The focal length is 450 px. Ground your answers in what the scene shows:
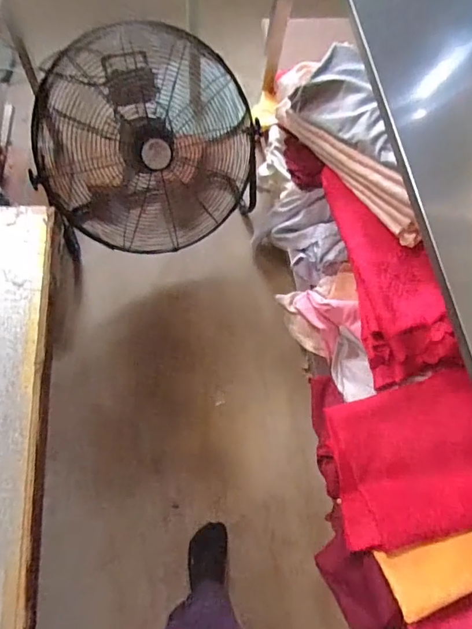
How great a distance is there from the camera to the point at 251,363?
1.280 meters

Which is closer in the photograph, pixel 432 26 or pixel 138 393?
pixel 138 393

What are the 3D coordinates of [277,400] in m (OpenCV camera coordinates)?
(0.115, 0.239, 1.253)

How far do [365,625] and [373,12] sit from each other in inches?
63.25

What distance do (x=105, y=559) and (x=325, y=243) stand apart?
3.166ft

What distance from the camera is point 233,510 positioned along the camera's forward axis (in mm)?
1158

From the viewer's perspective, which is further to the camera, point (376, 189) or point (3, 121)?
point (3, 121)

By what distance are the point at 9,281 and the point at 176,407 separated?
0.676 metres

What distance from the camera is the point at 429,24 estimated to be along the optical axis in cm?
132.9

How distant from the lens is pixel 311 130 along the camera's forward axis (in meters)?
1.161

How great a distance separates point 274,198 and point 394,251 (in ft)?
1.345

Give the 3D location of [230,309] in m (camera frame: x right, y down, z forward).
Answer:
(-0.016, -0.015, 1.347)

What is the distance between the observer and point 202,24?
1.729 meters

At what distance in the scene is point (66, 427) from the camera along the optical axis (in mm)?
1122

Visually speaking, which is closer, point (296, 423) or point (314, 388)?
point (314, 388)

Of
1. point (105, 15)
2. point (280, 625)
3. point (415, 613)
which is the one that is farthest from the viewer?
point (105, 15)

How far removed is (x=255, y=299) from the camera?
1.355 meters

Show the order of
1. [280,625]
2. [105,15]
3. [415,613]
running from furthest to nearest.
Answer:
[105,15] > [280,625] > [415,613]

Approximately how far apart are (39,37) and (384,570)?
1455mm

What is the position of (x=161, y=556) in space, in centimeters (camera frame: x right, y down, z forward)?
(-18.2, 58.8, 109.5)

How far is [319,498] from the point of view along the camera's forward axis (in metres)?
1.165

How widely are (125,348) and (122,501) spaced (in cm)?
39.1

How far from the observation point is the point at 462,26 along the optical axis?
1299 millimetres
